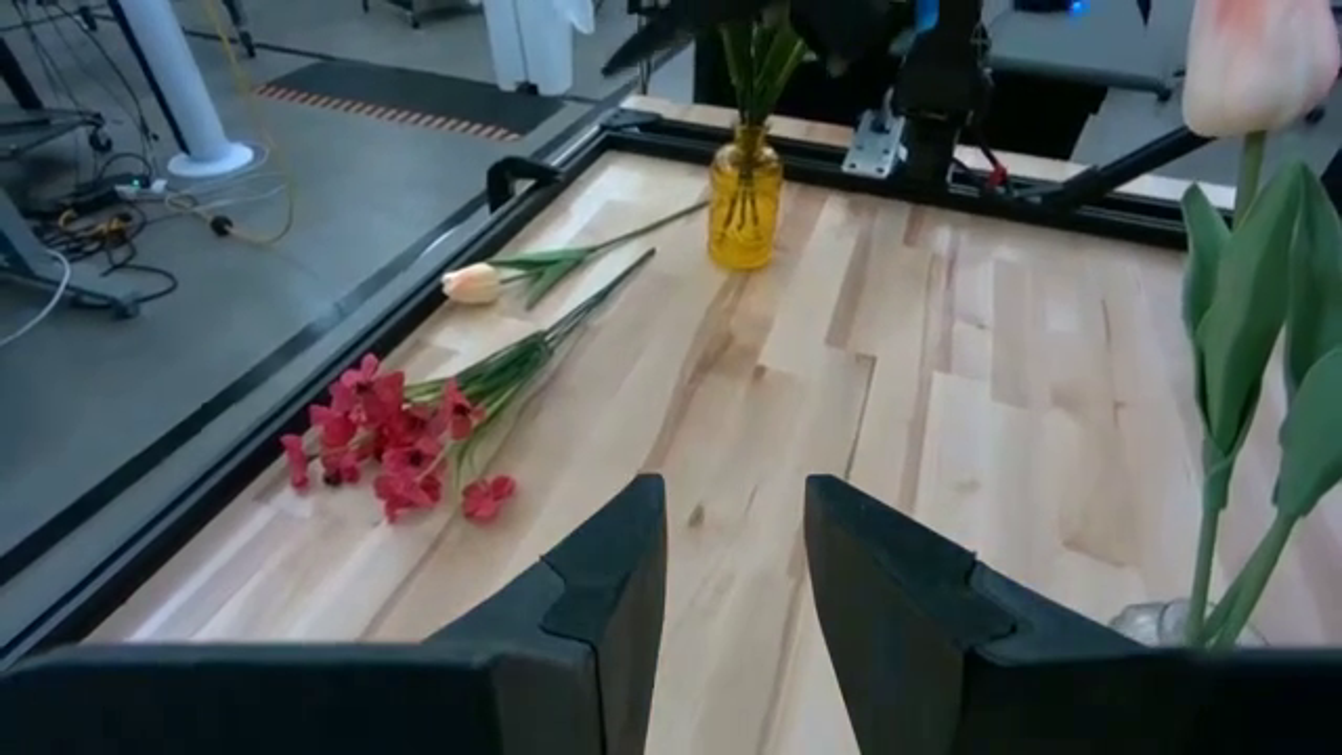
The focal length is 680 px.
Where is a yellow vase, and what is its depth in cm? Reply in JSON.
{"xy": [747, 166], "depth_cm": 57.9}
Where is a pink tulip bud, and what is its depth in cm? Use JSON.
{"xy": [472, 284], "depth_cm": 56.0}
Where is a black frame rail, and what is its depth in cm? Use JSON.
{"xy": [63, 611], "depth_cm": 34.7}
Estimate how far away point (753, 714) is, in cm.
33.4
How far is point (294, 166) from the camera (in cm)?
264.6
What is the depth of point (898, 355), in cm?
53.9
